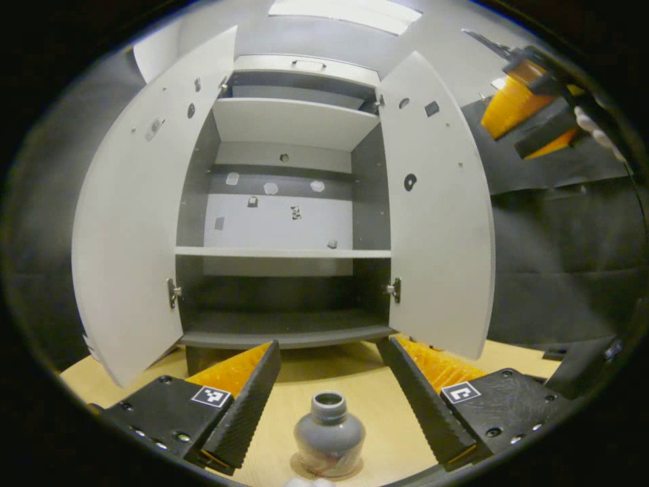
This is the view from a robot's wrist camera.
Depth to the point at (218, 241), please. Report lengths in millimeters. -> Looks like 623 millimeters.
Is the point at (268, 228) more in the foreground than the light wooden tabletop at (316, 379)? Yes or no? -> No
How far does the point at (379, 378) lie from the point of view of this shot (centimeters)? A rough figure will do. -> Looks like 42 centimeters.
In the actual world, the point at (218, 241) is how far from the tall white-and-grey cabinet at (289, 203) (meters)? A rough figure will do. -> They're about 0.27 meters apart.
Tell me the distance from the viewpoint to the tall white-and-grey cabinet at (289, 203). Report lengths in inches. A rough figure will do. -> The camera is 27 inches from the tall white-and-grey cabinet at (289, 203).
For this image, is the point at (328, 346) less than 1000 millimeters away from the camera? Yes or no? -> Yes
